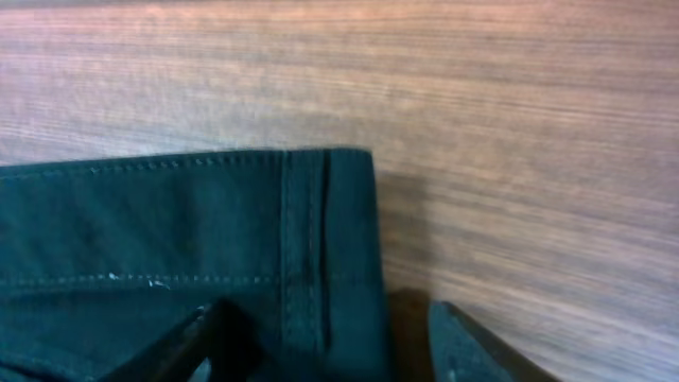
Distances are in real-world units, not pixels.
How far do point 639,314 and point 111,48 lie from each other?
23.6 centimetres

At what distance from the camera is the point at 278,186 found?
0.369 ft

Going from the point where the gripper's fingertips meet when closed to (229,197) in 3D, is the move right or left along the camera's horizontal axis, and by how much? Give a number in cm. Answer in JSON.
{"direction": "left", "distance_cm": 3.6}

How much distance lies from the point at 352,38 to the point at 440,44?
34mm

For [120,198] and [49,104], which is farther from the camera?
[49,104]

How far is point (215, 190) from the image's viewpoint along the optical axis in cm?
11.8

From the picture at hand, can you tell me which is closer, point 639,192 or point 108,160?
point 639,192

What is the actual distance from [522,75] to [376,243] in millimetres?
76

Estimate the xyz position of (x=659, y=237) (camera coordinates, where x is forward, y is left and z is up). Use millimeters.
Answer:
(92, -88, -13)

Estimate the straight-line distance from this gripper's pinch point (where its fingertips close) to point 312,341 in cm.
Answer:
1.1

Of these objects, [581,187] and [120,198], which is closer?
[581,187]

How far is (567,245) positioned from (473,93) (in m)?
0.06

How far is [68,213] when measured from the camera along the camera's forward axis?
134 mm

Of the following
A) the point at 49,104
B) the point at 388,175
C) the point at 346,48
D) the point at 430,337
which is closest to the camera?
the point at 430,337

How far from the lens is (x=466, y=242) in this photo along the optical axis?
0.342ft

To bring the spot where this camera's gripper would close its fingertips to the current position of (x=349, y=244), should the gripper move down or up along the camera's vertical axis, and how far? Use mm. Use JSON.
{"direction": "up", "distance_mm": 19}

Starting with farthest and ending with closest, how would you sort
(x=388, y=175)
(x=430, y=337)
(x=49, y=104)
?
(x=49, y=104) → (x=388, y=175) → (x=430, y=337)

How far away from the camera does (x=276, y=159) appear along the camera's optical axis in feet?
0.38

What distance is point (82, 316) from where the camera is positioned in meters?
0.12

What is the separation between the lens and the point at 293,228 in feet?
0.35

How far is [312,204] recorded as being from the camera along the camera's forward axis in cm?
10.7

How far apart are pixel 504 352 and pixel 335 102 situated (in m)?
0.10

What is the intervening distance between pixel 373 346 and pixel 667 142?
103mm

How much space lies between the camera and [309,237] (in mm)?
105

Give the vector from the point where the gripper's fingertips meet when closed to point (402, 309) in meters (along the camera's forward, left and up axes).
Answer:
(0.008, -0.020, -0.001)

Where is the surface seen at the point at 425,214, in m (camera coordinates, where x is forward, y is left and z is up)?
(0.110, -0.029, -0.008)

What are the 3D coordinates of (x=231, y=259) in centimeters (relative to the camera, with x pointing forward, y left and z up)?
(11.2, 3.4, -2.3)
